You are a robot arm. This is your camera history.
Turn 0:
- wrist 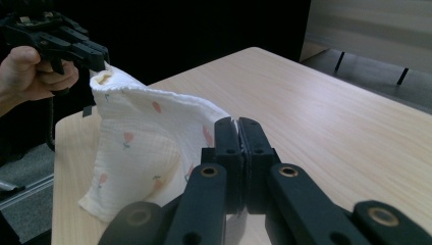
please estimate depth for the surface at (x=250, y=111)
45.0 centimetres

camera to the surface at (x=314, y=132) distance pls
37.9 centimetres

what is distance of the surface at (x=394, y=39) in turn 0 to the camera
108.2 centimetres

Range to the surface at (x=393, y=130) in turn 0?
35.6 centimetres

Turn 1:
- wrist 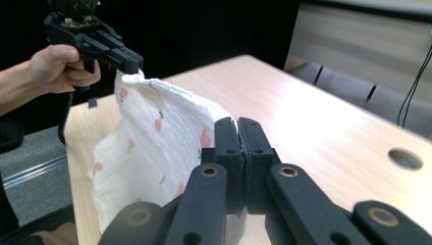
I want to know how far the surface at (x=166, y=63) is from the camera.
110.6 centimetres

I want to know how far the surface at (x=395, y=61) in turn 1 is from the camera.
113.9 centimetres

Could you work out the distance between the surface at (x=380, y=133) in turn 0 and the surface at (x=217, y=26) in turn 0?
91.0 centimetres

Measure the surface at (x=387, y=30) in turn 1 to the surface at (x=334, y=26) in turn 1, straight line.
26.1 centimetres

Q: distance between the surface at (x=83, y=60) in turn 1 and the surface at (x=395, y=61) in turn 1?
141.9 centimetres

